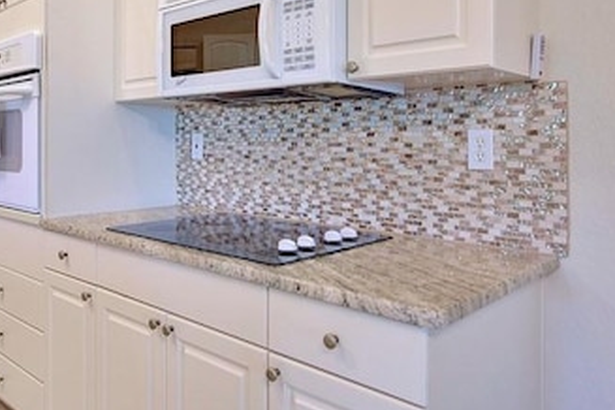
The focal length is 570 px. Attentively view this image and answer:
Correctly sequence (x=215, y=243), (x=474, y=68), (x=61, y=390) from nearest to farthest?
(x=474, y=68) → (x=215, y=243) → (x=61, y=390)

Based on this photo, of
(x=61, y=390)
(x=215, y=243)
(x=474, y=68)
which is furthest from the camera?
(x=61, y=390)

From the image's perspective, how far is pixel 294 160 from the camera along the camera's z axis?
6.74 ft

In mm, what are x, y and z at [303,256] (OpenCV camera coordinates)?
(-15, 123, 1449)

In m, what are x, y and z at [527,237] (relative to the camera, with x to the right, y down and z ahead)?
(0.57, 0.08, 1.60)

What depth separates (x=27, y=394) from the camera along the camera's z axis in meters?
2.15

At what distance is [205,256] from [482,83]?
88cm

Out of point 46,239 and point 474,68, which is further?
point 46,239

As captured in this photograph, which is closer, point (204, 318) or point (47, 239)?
point (204, 318)

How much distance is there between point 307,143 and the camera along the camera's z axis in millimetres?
2009

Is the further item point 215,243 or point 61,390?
point 61,390

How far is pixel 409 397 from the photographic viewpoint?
1.12 m

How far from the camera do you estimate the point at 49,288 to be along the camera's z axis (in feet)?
6.51

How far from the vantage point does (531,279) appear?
1.43 metres

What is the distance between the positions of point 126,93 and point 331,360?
4.62ft

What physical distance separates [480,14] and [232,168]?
1.21 meters

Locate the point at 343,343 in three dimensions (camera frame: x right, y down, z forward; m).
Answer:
(0.07, 0.27, 1.20)

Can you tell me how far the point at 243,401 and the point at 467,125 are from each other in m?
0.94

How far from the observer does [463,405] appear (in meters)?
1.23

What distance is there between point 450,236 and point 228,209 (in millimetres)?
919

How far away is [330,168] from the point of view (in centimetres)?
196

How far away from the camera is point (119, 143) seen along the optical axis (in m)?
2.24

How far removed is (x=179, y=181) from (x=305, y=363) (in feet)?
4.53
